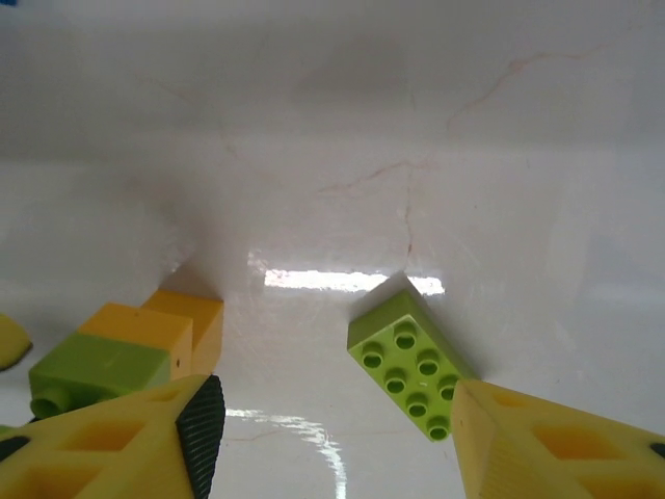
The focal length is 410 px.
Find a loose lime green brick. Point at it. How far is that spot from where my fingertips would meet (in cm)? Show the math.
Where the fingertips would meet: at (336, 395), depth ≈ 9.4 cm
Loose lime green brick: at (410, 364), depth ≈ 16.9 cm
Forward = object depth − fingertip depth = 16.9 − 9.4 = 7.5 cm
Right of the fingertips ≈ 3.2 cm
Down from the fingertips ≈ 1.4 cm
Total distance = √(forward² + right² + down²) = √(7.5² + 3.2² + 1.4²) = 8.3 cm
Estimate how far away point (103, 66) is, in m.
0.151
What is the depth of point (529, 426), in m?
0.069
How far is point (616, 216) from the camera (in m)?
0.158
